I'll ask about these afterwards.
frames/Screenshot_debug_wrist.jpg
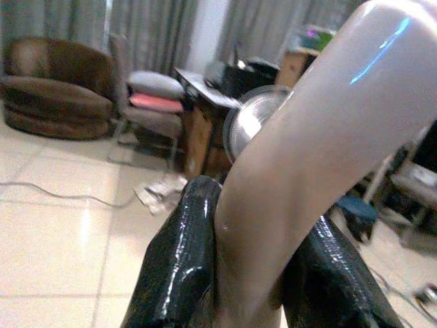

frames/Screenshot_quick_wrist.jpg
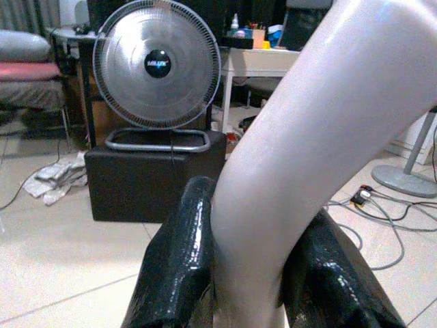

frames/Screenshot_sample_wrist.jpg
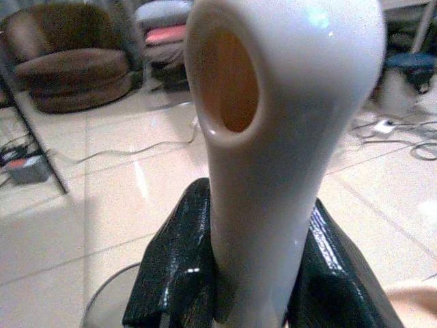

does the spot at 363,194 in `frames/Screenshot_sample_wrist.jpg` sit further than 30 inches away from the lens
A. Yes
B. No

A

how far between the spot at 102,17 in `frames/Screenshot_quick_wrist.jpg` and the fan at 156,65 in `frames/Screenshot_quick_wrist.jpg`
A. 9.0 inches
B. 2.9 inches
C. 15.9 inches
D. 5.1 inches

C

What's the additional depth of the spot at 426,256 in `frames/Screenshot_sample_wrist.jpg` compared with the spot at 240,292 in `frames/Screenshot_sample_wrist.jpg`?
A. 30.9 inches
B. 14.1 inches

A

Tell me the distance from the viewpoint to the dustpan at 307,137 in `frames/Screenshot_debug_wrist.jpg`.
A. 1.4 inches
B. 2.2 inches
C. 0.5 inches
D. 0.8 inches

B

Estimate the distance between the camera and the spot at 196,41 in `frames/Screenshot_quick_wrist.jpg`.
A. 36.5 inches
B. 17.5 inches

A

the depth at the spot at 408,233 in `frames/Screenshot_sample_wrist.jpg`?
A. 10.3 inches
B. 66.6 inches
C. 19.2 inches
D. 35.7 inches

D

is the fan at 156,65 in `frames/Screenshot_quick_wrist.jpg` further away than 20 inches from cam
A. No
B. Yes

B

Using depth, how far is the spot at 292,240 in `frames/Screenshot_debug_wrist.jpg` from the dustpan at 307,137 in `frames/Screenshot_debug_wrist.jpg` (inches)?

0.9 inches.

